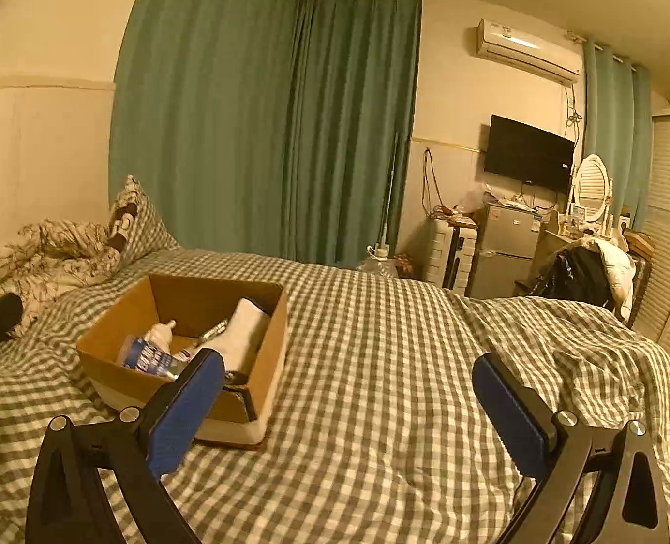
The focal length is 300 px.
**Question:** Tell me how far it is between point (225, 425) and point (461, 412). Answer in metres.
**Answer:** 0.270 metres

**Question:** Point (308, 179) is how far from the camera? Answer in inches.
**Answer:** 88.4 inches

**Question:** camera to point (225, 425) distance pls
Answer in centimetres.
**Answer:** 24.7 centimetres

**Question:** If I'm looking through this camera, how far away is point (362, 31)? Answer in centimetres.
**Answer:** 177.5 centimetres

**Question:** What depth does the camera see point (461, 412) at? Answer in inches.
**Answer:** 12.4 inches

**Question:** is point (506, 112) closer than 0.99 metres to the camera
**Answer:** No

